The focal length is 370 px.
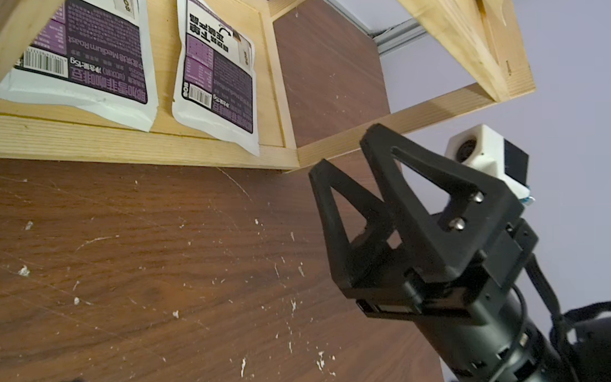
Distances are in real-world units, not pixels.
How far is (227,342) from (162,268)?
0.268ft

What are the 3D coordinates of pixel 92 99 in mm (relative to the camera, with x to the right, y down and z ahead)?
(-124, -49, 201)

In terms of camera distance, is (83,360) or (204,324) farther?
(204,324)

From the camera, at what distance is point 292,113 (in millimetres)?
445

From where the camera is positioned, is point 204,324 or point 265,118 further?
point 265,118

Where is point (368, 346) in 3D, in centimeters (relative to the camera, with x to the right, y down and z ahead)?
(7.6, 18.3, 49.6)

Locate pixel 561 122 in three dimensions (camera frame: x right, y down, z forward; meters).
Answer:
(0.405, -0.105, 0.655)

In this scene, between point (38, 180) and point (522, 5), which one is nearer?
point (38, 180)

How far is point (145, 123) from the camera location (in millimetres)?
235

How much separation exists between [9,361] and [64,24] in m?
0.173

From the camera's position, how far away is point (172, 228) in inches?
10.90

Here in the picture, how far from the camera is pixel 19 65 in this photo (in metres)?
0.170

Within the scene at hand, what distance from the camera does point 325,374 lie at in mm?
406

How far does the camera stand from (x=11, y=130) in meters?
0.177

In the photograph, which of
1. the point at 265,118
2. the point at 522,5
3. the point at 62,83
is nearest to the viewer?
the point at 62,83

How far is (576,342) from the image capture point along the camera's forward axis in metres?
0.229

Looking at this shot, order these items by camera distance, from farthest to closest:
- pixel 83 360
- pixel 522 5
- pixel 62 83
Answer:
pixel 522 5 > pixel 83 360 > pixel 62 83

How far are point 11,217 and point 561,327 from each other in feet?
1.052

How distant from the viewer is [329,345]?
42.4 cm

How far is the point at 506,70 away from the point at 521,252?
0.120 meters

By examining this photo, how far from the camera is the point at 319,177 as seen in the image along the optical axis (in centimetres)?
26.1

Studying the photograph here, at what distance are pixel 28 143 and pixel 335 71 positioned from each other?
18.14 inches

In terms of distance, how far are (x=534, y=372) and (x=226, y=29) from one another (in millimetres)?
320
